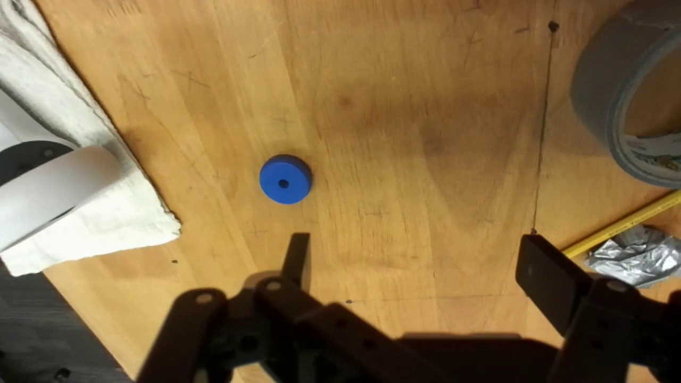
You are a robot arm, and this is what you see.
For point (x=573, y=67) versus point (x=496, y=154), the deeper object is point (x=496, y=154).
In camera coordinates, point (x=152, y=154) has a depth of 11 in.
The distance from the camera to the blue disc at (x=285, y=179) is 11 in.
